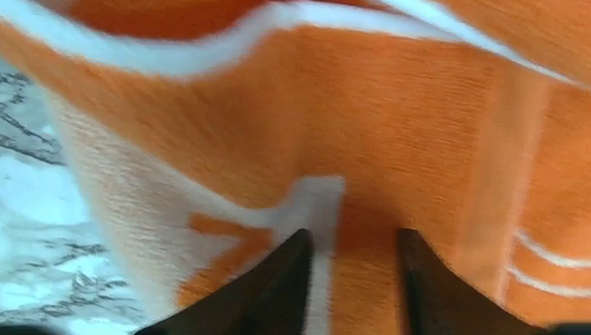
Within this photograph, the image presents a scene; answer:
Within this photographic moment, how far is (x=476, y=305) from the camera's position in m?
0.084

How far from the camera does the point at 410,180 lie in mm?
143

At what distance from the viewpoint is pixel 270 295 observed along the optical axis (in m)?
0.095

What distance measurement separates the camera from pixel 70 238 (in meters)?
0.175

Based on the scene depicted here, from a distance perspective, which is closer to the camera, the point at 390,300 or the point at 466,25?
the point at 466,25

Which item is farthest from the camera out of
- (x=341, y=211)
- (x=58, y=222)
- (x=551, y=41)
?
(x=58, y=222)

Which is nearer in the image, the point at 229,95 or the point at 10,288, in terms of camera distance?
the point at 229,95

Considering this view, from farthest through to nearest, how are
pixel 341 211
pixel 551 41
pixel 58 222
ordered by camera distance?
pixel 58 222 > pixel 341 211 > pixel 551 41

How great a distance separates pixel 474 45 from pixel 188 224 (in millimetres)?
96

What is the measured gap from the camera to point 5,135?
0.158 meters

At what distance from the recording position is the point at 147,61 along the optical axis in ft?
0.411

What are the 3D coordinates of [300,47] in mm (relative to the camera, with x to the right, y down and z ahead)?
(2, -31, 130)

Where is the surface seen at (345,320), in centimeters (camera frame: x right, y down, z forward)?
(1.7, 5.2, 16.8)

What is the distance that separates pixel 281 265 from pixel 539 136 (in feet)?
0.272

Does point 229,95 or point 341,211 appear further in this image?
point 341,211

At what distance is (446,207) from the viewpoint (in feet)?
0.478

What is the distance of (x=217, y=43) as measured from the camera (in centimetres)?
12.8

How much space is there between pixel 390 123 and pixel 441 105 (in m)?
0.015

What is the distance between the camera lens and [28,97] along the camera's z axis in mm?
152

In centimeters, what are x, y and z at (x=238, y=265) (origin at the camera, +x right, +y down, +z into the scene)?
(-1.7, 3.0, 15.9)

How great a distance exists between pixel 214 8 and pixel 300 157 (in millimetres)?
45

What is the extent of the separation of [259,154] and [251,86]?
0.019 metres

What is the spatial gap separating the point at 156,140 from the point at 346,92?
51 mm
